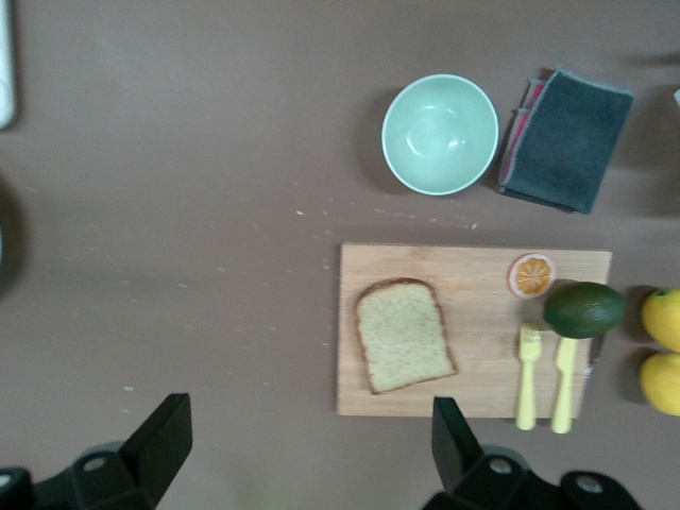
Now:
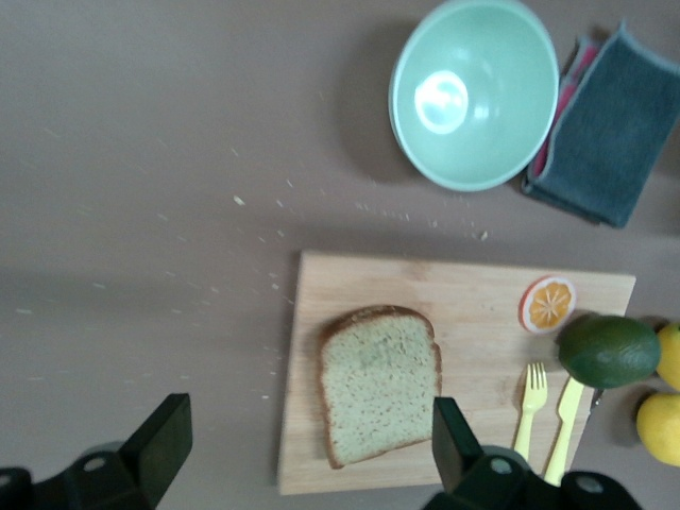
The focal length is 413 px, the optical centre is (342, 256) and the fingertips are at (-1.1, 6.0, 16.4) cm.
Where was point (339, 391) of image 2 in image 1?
[371, 337]
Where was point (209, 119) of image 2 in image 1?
[278, 164]
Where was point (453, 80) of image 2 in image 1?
[433, 122]
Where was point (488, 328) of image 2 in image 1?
[483, 294]
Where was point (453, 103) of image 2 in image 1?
[436, 137]
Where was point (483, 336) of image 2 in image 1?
[480, 300]
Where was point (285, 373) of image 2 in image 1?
[336, 326]
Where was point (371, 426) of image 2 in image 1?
[396, 364]
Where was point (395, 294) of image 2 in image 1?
[407, 270]
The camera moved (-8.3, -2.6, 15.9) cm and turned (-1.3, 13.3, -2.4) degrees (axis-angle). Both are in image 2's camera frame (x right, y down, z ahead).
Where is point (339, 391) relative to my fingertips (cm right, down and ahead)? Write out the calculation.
In image 1: (371, 337)
Lens distortion: small
Corrected for the turn = (371, 337) rotated by (1.3, -13.3, 2.4) degrees = (271, 327)
Shift in x = 271 - 339 = -68 px
Pixels from centre = 271 - 342 = -71 px
Depth = (focal length * move right - pixels from centre * move ahead) / shift = (413 * (-8.3) - (-71) * 15.9) / (-68) = (-3427.9 - (-1128.9)) / (-68) = -2299 / (-68) = 33.8 cm
Right of the camera = (x - centre x) * depth / focal length = (339 - 342) * 33.8 / 413 = -0.2 cm
Down from the camera = (y - centre y) * depth / focal length = (391 - 256) * 33.8 / 413 = 11.0 cm
From the fingertips = (right, down, depth) - fingertips = (-0.2, 11.0, 33.8) - (-1.1, 6.0, 16.4) = (0.9, 5.0, 17.4) cm
Between the fingers? no
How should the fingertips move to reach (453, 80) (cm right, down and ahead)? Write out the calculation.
In image 1: (433, 122)
Lens distortion: small
Corrected for the turn = (433, 122) rotated by (1.3, -13.3, 2.4) degrees = (342, 117)
Shift in x = 342 - 453 = -111 px
Pixels from centre = 342 - 342 = 0 px
Depth = (focal length * move right - pixels from centre * move ahead) / shift = (413 * (-8.3) - 0 * 15.9) / (-111) = (-3427.9 - 0) / (-111) = -3427.9 / (-111) = 30.9 cm
Right of the camera = (x - centre x) * depth / focal length = (453 - 342) * 30.9 / 413 = 8.3 cm
Down from the camera = (y - centre y) * depth / focal length = (80 - 256) * 30.9 / 413 = -13.2 cm
From the fingertips = (right, down, depth) - fingertips = (8.3, -13.2, 30.9) - (-1.1, 6.0, 16.4) = (9.4, -19.2, 14.5) cm
Between the fingers? no
